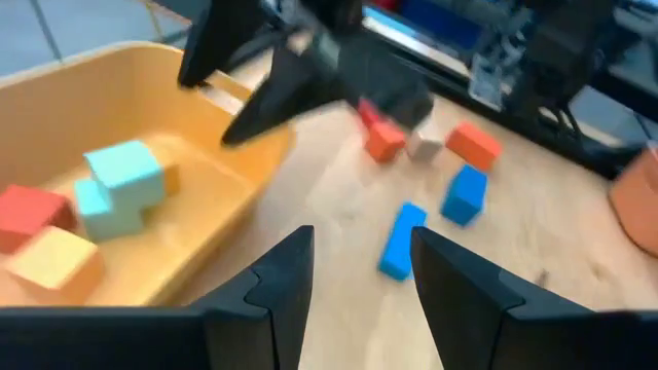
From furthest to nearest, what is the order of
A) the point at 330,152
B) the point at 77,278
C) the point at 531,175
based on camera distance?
1. the point at 531,175
2. the point at 330,152
3. the point at 77,278

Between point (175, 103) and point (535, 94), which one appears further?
point (535, 94)

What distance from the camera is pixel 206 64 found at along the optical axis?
0.658 ft

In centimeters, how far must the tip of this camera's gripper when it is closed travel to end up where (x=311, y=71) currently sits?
8.7

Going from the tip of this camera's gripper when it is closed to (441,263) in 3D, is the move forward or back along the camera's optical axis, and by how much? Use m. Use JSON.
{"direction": "back", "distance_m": 0.026}

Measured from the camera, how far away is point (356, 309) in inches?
9.60

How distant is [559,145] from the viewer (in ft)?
1.645

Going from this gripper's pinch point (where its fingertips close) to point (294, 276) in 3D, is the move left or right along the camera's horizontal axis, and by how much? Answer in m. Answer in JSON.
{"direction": "left", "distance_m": 0.018}

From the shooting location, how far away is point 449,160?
1.343 feet

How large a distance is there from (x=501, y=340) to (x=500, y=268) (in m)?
0.019

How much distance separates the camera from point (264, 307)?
0.059m

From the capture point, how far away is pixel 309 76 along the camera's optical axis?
0.152 metres

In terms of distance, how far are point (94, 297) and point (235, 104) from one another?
0.544ft

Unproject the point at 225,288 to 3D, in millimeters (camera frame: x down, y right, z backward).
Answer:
(20, -21, -66)

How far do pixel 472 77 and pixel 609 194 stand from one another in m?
0.268

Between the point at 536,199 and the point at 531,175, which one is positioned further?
the point at 531,175

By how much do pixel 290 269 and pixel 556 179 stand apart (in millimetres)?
502

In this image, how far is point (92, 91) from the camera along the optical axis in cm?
22.7

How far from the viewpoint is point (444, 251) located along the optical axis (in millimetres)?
85

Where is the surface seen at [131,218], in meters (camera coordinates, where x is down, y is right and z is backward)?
(0.019, -0.131, -0.216)

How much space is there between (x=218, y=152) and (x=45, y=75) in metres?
0.121

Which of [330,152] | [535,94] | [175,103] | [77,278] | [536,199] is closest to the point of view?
[77,278]

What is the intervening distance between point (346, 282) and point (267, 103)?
152 mm

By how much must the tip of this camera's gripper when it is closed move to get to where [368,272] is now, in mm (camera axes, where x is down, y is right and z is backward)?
(49, 19, -158)

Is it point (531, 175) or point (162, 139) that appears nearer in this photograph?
point (162, 139)

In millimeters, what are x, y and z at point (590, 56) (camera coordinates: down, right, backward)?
(-169, 329, -419)

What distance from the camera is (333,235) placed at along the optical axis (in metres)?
0.282
